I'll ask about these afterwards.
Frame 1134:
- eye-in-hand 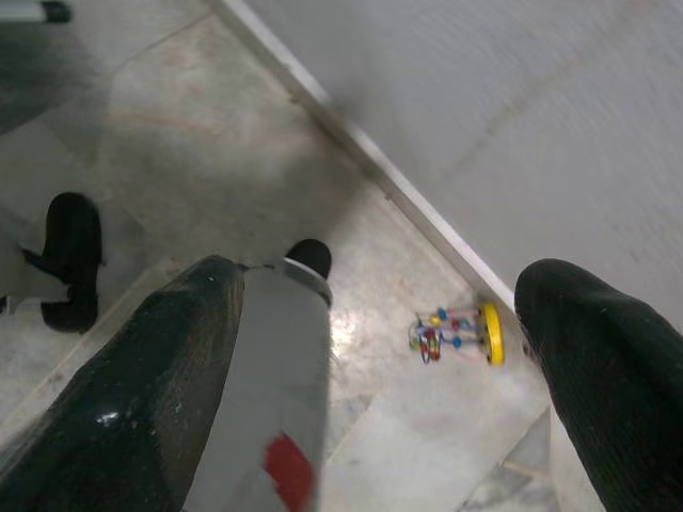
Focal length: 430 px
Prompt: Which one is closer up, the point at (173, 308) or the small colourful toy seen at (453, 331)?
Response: The point at (173, 308).

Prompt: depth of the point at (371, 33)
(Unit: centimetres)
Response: 35.2 centimeters.

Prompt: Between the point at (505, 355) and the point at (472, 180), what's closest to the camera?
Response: The point at (472, 180).

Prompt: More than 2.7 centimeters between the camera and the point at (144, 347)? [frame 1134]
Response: Yes.

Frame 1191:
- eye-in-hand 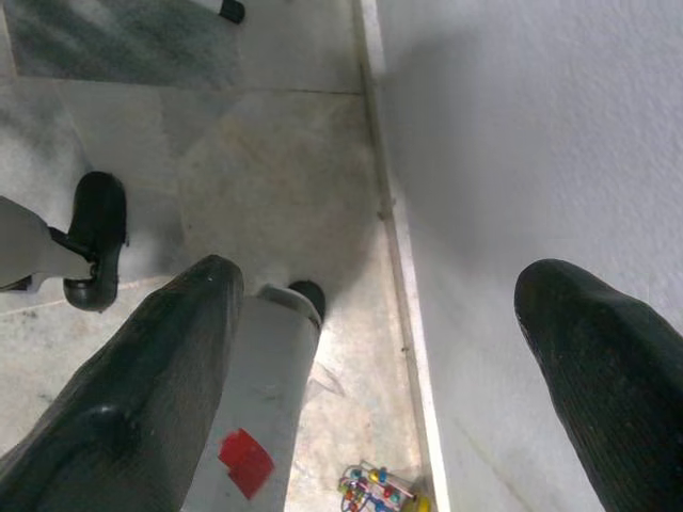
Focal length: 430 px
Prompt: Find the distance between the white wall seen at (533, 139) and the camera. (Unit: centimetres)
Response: 21.4 centimeters.

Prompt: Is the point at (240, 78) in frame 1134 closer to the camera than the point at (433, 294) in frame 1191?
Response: No.

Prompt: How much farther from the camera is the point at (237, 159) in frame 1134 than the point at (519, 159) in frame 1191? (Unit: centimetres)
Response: 40.8 centimeters.

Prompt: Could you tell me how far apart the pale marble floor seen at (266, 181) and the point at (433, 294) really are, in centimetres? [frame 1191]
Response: 29.9 centimeters.

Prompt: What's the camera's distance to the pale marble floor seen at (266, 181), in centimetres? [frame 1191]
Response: 63.3 centimeters.

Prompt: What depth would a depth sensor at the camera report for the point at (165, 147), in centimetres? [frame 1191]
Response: 62.6 centimeters.

